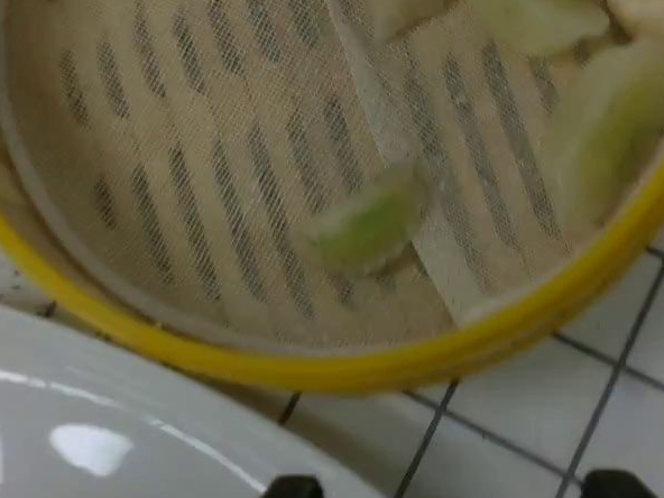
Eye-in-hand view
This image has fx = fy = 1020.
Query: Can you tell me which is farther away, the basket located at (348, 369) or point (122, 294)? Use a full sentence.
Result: When the basket located at (348, 369) and point (122, 294) are compared by camera distance, the farther is point (122, 294).
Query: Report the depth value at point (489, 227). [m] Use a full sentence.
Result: In camera coordinates, point (489, 227) has a depth of 0.323 m.
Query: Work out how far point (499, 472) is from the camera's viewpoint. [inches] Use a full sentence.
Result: In this image, the depth of point (499, 472) is roughly 13.0 in.
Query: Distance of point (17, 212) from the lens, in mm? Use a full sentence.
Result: The camera is separated from point (17, 212) by 326 mm.
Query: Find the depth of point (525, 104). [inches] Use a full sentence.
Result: The distance from the camera to point (525, 104) is 13.0 in.
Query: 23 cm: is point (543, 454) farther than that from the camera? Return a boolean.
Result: True
